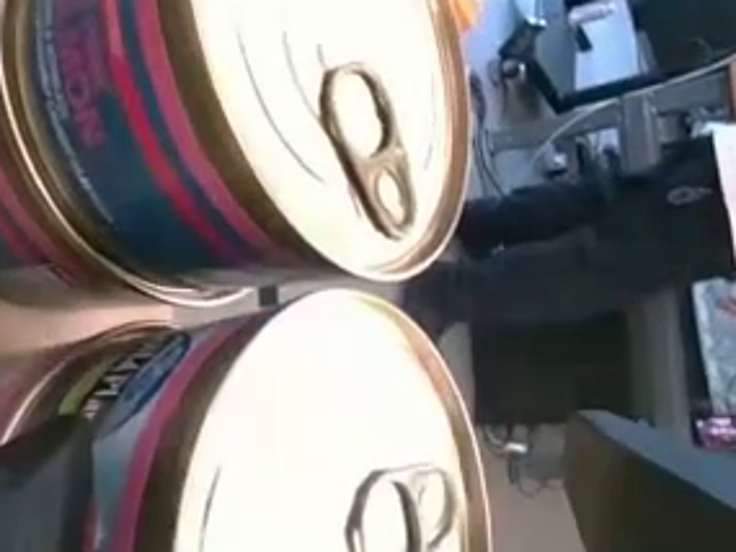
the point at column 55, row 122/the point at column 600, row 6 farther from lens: point at column 600, row 6
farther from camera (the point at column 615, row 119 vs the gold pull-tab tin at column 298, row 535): point at column 615, row 119
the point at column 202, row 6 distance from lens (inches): 4.6
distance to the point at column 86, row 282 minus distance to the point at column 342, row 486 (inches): 1.1
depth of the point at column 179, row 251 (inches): 5.5
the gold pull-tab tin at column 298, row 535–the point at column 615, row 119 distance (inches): 123.3
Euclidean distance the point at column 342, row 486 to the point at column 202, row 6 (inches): 2.9
